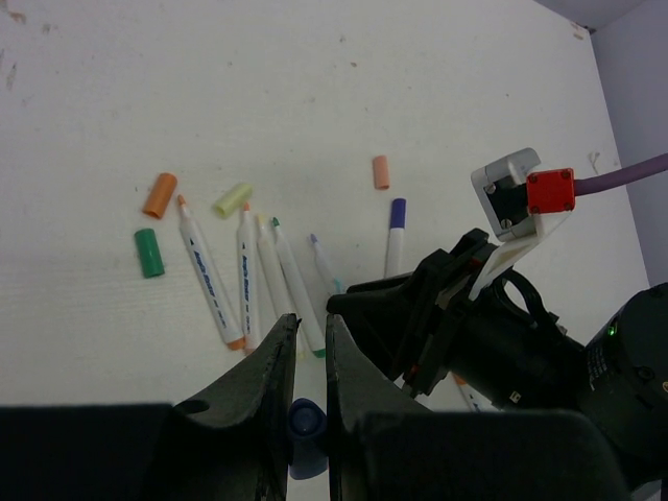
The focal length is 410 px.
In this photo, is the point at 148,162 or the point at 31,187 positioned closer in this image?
the point at 31,187

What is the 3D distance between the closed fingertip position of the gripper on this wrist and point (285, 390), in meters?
0.050

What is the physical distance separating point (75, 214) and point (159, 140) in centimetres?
7.5

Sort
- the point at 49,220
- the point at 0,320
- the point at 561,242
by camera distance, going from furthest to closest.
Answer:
the point at 561,242 > the point at 49,220 > the point at 0,320

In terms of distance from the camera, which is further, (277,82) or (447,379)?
(447,379)

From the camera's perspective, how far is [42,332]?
0.748 ft

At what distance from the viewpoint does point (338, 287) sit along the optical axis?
33.5 cm

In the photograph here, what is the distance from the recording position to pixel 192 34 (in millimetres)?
313

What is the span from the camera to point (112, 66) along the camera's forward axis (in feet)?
0.908

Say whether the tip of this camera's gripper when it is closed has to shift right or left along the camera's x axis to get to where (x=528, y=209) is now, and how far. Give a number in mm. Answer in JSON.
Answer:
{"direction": "right", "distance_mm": 96}

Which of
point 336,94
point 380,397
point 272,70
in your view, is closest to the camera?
point 380,397

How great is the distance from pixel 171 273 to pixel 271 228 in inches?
3.19

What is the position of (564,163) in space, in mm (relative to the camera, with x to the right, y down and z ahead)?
(319, -129, 576)

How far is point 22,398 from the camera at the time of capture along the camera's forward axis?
0.218m

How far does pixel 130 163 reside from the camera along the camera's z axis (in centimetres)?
27.0

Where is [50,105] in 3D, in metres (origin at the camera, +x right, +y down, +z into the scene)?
(-0.182, -0.093, 0.252)

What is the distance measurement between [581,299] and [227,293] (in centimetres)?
46.5

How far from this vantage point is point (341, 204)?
35.6 cm

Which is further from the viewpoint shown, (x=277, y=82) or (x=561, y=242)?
(x=561, y=242)

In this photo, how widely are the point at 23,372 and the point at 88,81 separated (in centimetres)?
18.5

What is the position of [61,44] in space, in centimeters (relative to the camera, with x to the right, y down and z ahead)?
(-18.2, -13.7, 26.3)

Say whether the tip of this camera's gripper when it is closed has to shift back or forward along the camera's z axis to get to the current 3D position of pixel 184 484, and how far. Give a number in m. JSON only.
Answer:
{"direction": "back", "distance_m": 0.107}

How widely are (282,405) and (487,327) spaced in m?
0.168

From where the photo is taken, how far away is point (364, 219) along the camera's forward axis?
36.5cm

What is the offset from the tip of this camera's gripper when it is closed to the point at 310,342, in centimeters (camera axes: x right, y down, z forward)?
(-1.4, 4.3, 15.9)

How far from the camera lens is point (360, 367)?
0.095 m

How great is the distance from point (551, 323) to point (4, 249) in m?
0.312
